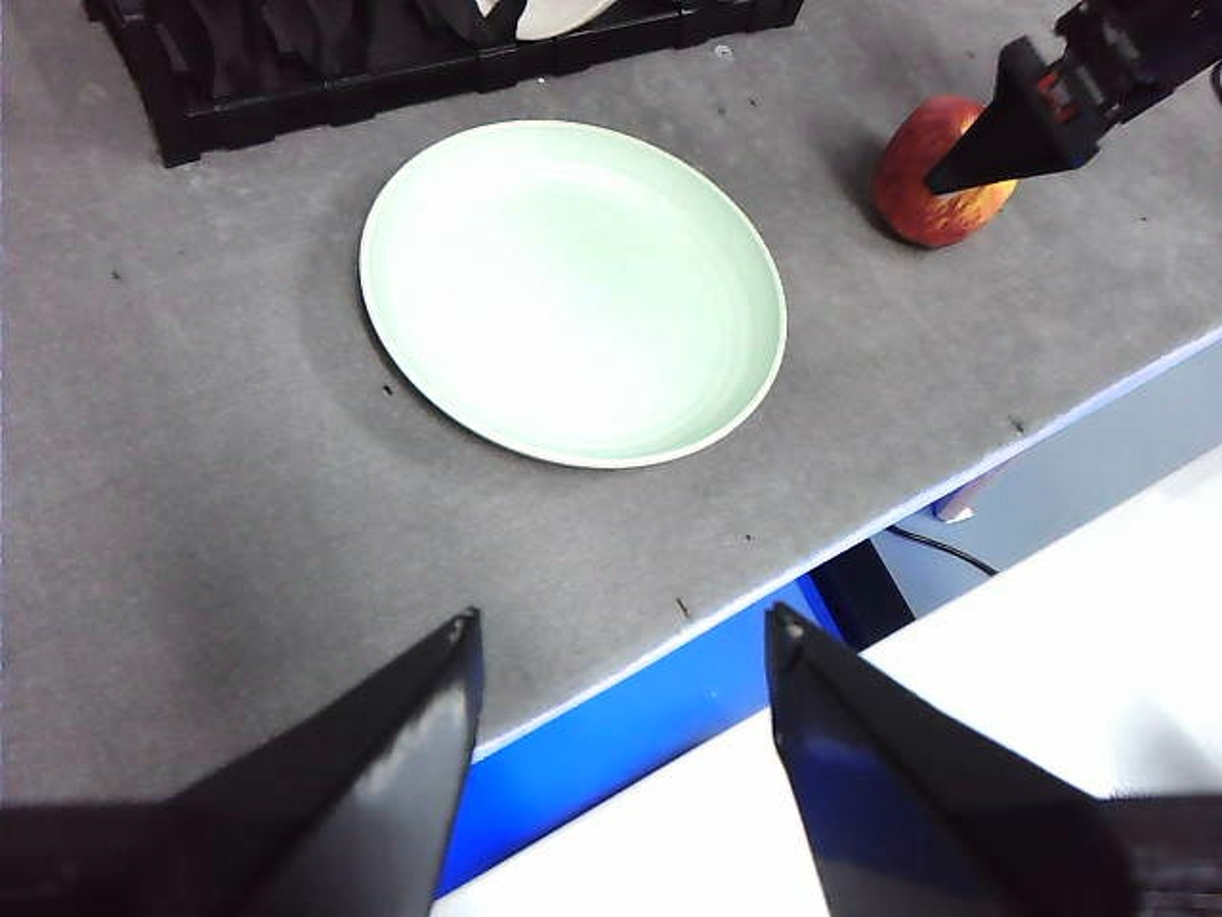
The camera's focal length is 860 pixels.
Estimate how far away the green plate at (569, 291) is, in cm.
39.1
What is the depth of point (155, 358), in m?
0.360
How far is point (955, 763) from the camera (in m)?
0.085
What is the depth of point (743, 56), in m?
0.544
